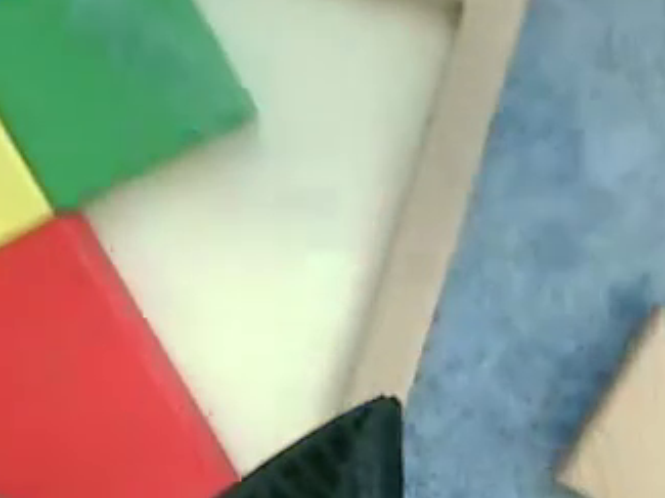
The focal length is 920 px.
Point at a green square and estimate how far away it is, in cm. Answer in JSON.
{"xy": [95, 56], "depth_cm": 14.5}
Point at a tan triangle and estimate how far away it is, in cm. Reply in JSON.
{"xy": [635, 458], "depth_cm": 15.5}
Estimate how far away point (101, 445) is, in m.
0.149
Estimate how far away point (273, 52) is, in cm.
15.4
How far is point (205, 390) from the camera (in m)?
0.156
